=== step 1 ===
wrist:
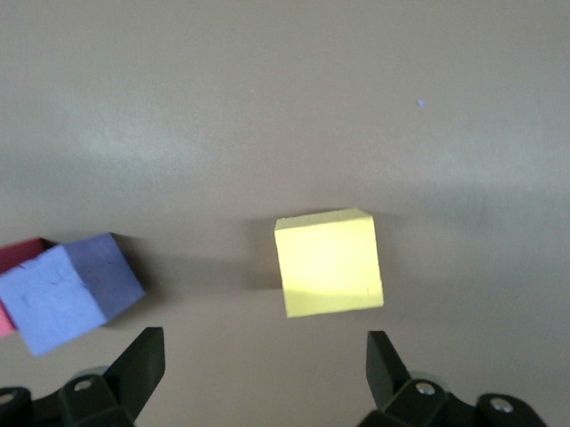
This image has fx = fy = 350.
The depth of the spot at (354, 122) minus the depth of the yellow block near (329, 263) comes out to five centimetres.
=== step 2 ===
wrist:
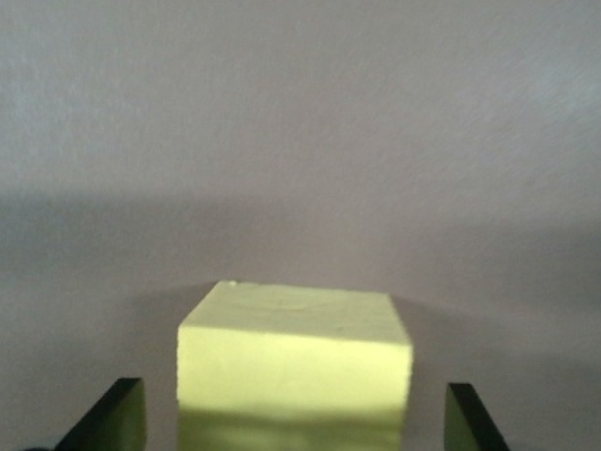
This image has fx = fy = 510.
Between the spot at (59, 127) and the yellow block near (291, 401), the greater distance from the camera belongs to the spot at (59, 127).
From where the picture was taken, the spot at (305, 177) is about nineteen centimetres away.
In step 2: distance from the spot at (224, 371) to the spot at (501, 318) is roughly eleven centimetres
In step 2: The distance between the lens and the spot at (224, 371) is thirteen centimetres.
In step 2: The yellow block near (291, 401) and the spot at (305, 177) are eight centimetres apart.
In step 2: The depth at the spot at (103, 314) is twenty centimetres.
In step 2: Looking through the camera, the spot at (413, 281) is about nineteen centimetres away.
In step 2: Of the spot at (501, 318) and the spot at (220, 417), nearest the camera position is the spot at (220, 417).
